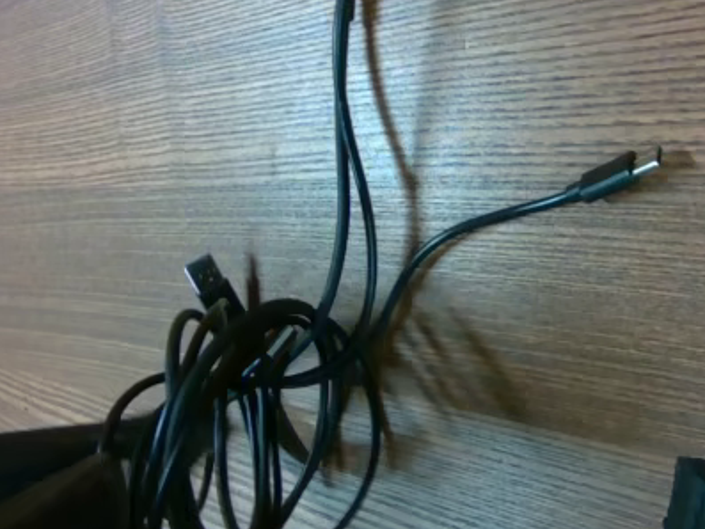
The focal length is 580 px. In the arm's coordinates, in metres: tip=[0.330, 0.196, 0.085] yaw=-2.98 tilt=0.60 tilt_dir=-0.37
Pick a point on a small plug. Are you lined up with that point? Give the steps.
Small plug: pixel (615, 176)
Going straight down, the gripper lands at: (567, 350)
Gap right in the picture ≈ 0.013 m
Gap up in the picture ≈ 0.053 m
Picture right, in the arm's axes = (cos(yaw), sin(yaw)) = (cos(-2.98), sin(-2.98)) = (-0.987, -0.161)
Picture up, in the arm's axes = (-sin(yaw), cos(yaw)) = (0.161, -0.987)
Move = gap right × picture right + gap up × picture up = 0.013 × (-0.987, -0.161) + 0.053 × (0.161, -0.987) = (-0.004, -0.054) m
Target = tip + move = (0.330, 0.196) + (-0.004, -0.054) = (0.326, 0.142) m
Length of the move = √((-0.004)² + (-0.054)²) = 0.054 m
Lined up (within 0.02 m)? 0.054 ≥ 0.02, so no
